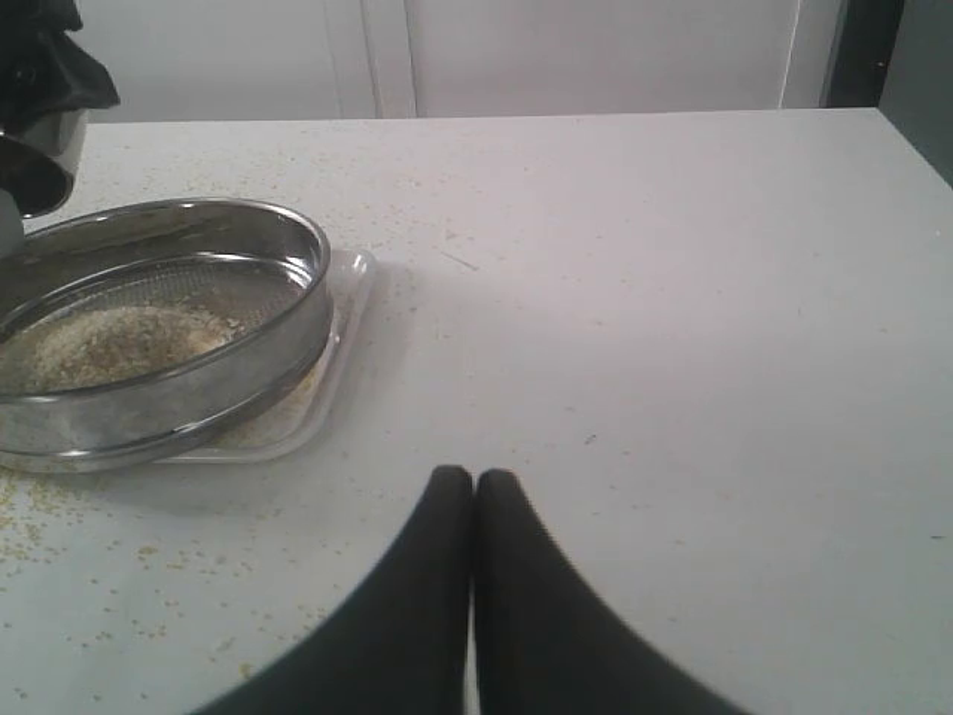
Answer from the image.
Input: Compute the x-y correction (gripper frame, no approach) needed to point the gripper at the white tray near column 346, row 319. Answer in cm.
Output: Move 7.3 cm left and 7.7 cm down.
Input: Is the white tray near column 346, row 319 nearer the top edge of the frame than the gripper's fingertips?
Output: Yes.
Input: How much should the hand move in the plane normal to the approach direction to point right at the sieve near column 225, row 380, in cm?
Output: Go 11.3 cm left and 7.1 cm down.
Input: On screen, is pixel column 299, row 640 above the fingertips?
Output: No.
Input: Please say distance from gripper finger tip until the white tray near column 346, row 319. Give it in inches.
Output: I estimate 13.0 in.
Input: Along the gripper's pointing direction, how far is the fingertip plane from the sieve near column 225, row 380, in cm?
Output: Close to 21.2 cm.
